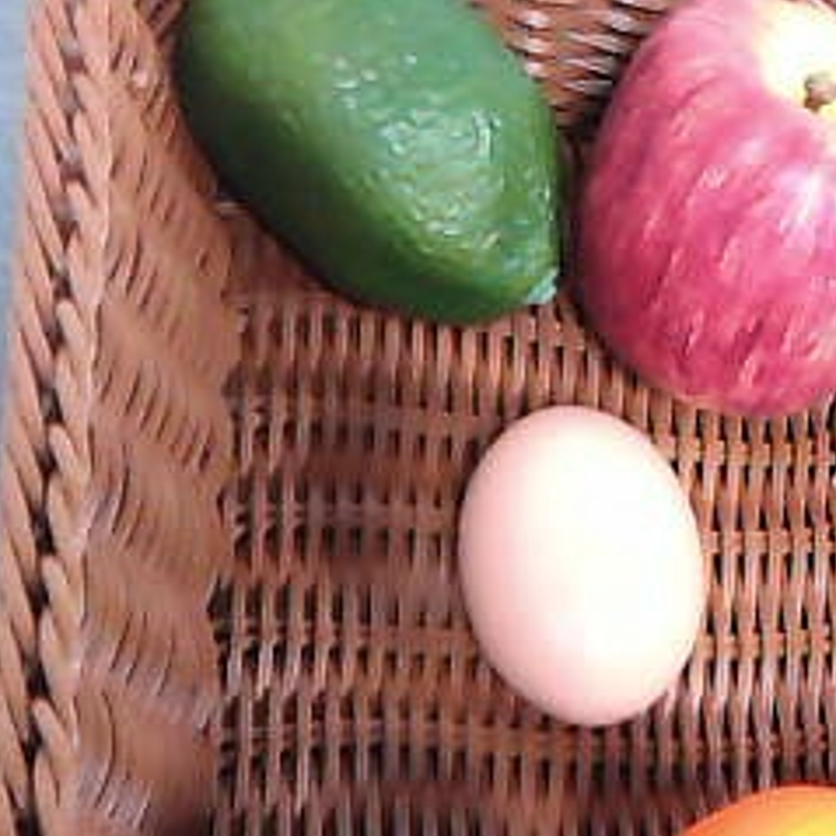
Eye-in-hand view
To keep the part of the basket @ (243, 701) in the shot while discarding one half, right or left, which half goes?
Right.
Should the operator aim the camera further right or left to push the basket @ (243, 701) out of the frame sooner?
Right.
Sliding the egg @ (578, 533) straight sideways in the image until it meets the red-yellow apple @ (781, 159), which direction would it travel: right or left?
Right.
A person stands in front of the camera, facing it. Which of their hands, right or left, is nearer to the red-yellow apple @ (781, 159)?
Left.
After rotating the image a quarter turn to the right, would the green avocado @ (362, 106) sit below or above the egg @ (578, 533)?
Above.
